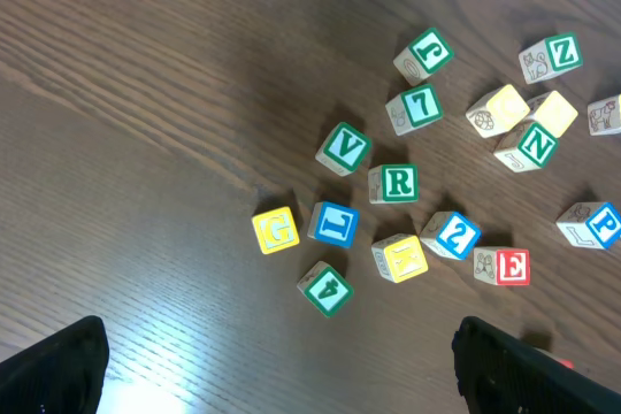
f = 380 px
If we drive the gripper forward 90 mm, do the fingertips go past the point where they'd be even with the blue-edged block at (335, 219)? Yes or no?
no
Give the sideways direction in the photo in which the blue-edged block at (335, 219) must be moved to align with the gripper.
left
Considering the location of the yellow cube at (273, 223), what displacement along the camera's left/right, up/down and forward/back would the blue-edged block at (335, 219) need to reach it? I need it in mm. Use signs: + is right and down and forward.
[-48, +3, -5]
